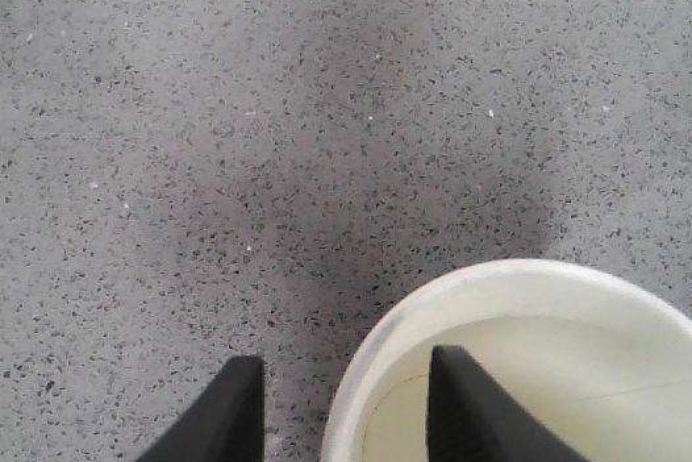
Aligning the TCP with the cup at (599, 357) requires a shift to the right.
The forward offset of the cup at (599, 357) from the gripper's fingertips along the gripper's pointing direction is 34 mm.
